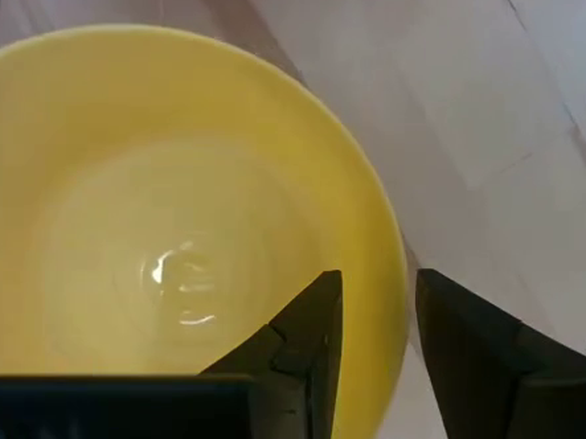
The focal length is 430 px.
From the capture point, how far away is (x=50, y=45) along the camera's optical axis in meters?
0.10

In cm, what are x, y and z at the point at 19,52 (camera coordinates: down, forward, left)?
(-3.5, 9.5, 5.6)

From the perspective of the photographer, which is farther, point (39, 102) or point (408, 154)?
point (408, 154)

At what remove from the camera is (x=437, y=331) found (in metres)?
0.09

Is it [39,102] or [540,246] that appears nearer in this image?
[39,102]

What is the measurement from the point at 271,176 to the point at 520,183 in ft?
0.27

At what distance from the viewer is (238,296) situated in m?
0.14

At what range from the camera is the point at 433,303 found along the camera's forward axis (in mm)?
89

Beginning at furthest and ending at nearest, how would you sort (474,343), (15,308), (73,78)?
(15,308) → (73,78) → (474,343)

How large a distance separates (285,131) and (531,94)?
0.09m

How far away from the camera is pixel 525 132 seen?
0.14 meters

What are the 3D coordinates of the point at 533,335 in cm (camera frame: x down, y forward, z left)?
(1.9, 6.6, -4.0)

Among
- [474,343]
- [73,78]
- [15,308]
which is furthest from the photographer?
[15,308]

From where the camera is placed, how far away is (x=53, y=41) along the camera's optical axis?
3.75 inches

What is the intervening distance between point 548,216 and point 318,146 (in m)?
0.08

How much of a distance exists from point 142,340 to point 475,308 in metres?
0.10

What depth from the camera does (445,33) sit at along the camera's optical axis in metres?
0.14

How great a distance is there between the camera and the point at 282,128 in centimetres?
11.8

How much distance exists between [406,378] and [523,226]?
6.4cm

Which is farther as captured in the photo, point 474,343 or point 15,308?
point 15,308

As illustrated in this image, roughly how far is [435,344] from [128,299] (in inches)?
3.63

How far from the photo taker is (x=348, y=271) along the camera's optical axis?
12.3 centimetres

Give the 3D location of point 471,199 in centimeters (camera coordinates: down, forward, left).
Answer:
(-0.7, 13.6, -5.9)
